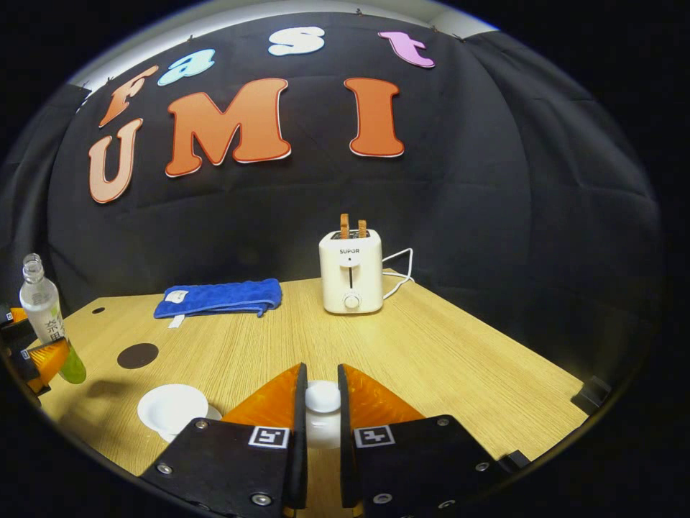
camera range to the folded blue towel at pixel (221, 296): 0.53 m.
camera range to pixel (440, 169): 0.70 m.
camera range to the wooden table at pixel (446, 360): 0.29 m.
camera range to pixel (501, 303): 0.68 m.
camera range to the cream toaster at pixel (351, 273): 0.46 m.
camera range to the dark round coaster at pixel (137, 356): 0.27 m.
